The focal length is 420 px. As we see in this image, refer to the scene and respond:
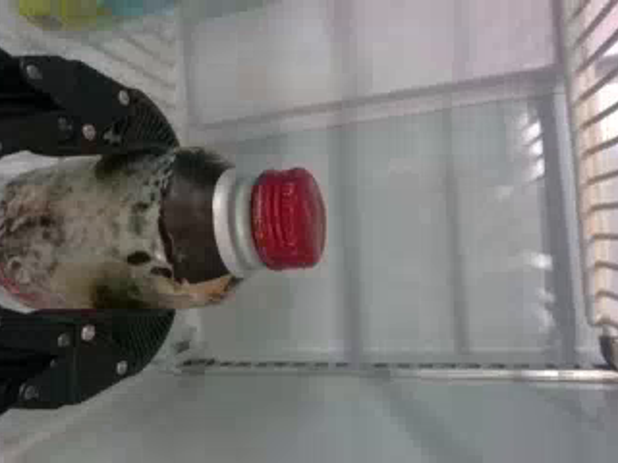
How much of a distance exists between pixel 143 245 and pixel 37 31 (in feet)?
0.527

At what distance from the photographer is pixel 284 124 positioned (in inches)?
13.03

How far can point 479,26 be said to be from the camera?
10.97 inches

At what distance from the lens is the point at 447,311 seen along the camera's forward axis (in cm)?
30.4

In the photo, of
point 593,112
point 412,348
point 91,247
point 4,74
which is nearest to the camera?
point 4,74

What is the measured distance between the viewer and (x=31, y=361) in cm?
10.6

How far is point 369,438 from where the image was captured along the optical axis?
0.189 m

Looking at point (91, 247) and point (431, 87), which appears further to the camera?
point (431, 87)

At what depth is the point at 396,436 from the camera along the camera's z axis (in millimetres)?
189

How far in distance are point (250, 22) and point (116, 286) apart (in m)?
0.262

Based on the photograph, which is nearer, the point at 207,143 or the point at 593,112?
the point at 593,112

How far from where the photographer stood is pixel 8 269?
0.155 m

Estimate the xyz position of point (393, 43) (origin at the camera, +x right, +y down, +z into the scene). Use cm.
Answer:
(6.0, -13.4, 29.6)

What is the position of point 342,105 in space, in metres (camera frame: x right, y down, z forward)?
(0.025, -0.094, 0.312)

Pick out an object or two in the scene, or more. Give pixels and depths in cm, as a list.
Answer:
- red-capped bottle (103, 232): 13.8 cm

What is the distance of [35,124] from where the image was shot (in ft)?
0.356

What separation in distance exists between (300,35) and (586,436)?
301mm

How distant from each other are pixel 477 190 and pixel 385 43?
124 millimetres
